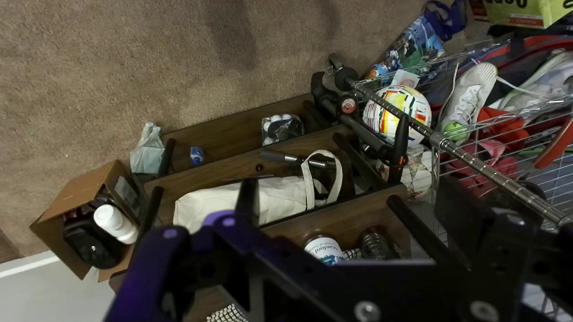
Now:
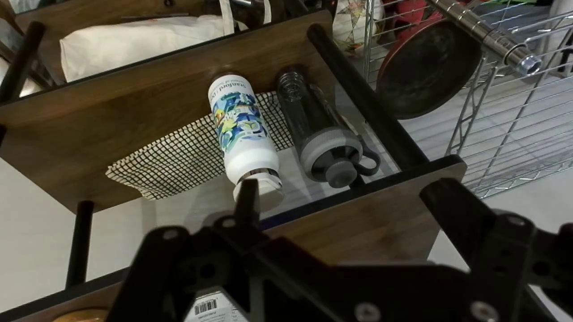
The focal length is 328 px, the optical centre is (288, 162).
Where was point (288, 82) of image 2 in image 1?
[372, 243]
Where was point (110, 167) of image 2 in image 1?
[209, 318]
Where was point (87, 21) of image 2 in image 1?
[195, 184]
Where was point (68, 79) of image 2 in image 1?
hidden
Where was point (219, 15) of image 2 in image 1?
[300, 177]
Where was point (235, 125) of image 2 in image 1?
hidden
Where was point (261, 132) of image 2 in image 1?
hidden
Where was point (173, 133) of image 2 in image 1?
hidden
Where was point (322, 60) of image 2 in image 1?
[399, 221]
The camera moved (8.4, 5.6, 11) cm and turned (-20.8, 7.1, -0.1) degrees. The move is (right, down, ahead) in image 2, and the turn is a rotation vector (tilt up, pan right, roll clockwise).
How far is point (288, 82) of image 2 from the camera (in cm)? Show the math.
Same point in image 1: (372, 243)
Lens distortion: small
Without the rotation = (372, 243) rotated by (20.8, -7.1, 0.1) degrees = (328, 122)
Parallax in x = 328 − 288 = 40 px
Pixels from centre = 328 − 288 = 40 px
Depth = (focal length × move right − pixels from centre × move ahead) / parallax = (328 × 8.4 − 40 × 11) / 40 = (2755.2 − 440) / 40 = 2315.2 / 40 = 57.9 cm
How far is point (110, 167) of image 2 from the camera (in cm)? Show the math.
Same point in image 1: (209, 318)
Lens distortion: small
Without the rotation = (209, 318) rotated by (20.8, -7.1, 0.1) degrees = (174, 191)
Parallax in x = 174 − 110 = 64 px
Pixels from centre = 174 − 288 = -114 px
Depth = (focal length × move right − pixels from centre × move ahead) / parallax = (328 × 8.4 − (-114) × 11) / 64 = (2755.2 − (-1254)) / 64 = 4009.2 / 64 = 62.6 cm
